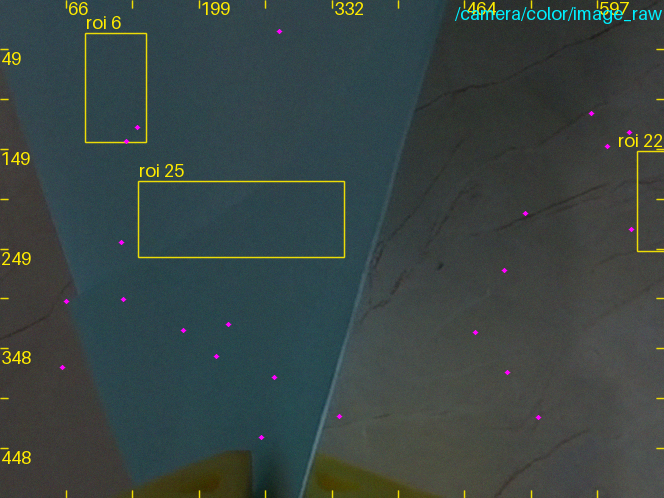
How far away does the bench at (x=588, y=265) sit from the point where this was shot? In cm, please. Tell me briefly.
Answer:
Around 10.3cm.
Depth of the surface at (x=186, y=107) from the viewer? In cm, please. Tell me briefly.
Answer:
11.3cm, roughly.
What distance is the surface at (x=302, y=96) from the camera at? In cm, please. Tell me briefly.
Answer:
Close to 11.1cm.
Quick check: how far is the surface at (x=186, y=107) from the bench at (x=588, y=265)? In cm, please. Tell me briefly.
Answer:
Close to 7.4cm.
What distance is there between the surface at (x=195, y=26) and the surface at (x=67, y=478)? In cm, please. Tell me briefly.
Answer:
Close to 8.9cm.
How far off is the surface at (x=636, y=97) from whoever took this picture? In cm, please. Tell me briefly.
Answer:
Looks like 10.4cm.
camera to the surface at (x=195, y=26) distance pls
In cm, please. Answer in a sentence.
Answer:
It's 11.4cm away.
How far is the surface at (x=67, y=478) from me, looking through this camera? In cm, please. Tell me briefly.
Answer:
11.3cm.
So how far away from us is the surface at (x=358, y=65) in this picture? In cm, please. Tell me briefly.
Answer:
11.0cm, roughly.
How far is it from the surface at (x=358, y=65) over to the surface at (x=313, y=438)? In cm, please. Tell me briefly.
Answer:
About 6.5cm, straight-line.
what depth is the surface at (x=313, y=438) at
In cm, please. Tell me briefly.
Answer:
Depth: 10.6cm.
